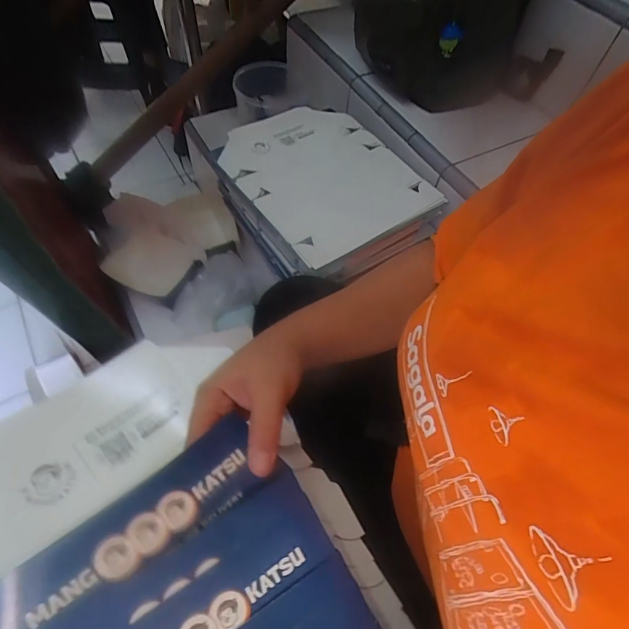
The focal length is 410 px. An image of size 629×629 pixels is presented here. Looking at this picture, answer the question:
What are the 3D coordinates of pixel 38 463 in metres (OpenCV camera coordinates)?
(-0.231, 0.125, 0.352)

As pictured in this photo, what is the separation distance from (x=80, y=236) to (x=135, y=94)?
848 mm

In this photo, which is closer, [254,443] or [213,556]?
[213,556]

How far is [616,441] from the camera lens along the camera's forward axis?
17.0cm

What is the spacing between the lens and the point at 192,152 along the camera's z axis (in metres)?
1.034

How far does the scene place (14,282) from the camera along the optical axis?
0.750 meters

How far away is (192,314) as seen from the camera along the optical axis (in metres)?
0.869

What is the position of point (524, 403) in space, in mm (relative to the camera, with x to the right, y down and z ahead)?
(109, 46, 210)

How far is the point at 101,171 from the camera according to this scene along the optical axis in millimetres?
955

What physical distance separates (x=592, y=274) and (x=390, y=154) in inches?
24.09

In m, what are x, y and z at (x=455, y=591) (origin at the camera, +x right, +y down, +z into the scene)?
(0.076, 0.148, 0.219)

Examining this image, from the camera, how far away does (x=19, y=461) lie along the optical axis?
1.137 feet

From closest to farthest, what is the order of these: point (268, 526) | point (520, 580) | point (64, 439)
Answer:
1. point (520, 580)
2. point (268, 526)
3. point (64, 439)

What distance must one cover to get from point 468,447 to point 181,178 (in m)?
1.430

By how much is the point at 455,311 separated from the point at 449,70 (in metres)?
0.666

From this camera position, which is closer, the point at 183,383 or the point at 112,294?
the point at 183,383

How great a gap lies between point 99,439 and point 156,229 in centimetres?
68.4

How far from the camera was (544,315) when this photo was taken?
0.213 metres

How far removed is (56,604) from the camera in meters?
0.217

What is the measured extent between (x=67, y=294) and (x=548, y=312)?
84.7 cm

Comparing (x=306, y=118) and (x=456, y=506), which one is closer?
(x=456, y=506)

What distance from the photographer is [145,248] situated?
0.995 meters

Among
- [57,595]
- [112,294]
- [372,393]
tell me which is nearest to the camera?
[57,595]
